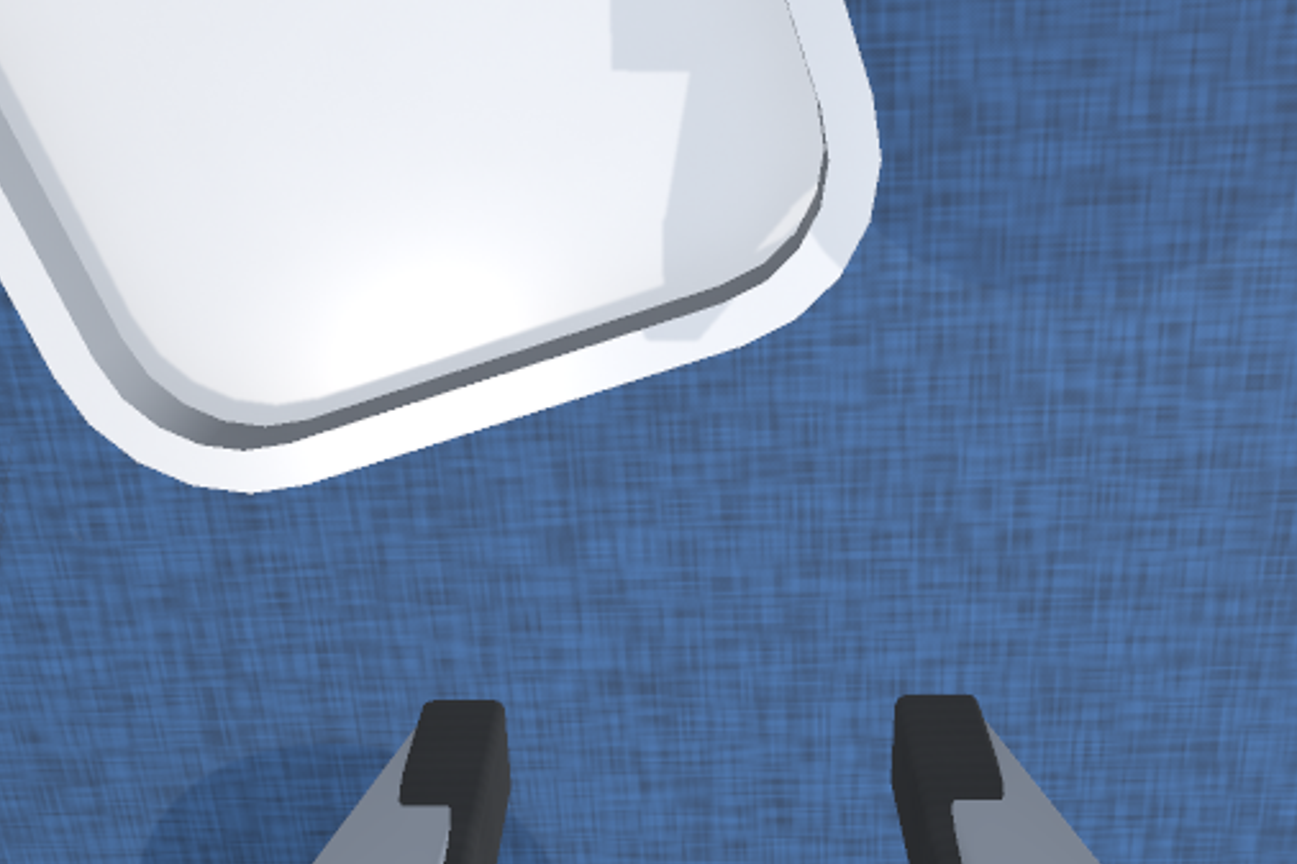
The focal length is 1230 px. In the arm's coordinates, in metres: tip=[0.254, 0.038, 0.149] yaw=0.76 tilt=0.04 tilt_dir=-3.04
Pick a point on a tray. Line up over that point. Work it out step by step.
Tray: at (388, 19)
Going straight down, the gripper lands at: (710, 437)
Offset right in the image ~ -0.047 m
Offset up in the image ~ 0.070 m
Image right, in the arm's axes = (cos(yaw), sin(yaw)) = (cos(0.76), sin(0.76)) = (0.725, 0.689)
Image up, in the arm's axes = (-sin(yaw), cos(yaw)) = (-0.689, 0.725)
Move = offset right * image right + offset up * image up = -0.047 * (0.725, 0.689) + 0.070 * (-0.689, 0.725) = (-0.082, 0.018) m
Goal = tip + move = (0.254, 0.038) + (-0.082, 0.018) = (0.172, 0.056) m
Length of the move = sqrt((-0.082)**2 + 0.018**2) = 0.084 m
Lined up already (within 0.02 m)? 0.084 >= 0.02, so no
